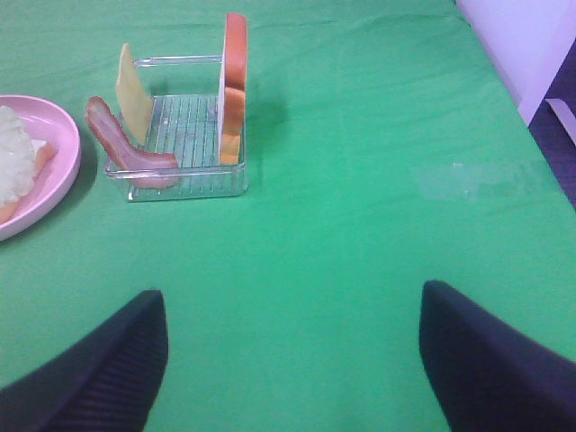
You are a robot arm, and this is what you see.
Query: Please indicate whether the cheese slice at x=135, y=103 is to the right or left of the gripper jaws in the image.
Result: left
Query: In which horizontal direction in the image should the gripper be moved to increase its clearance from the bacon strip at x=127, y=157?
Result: right
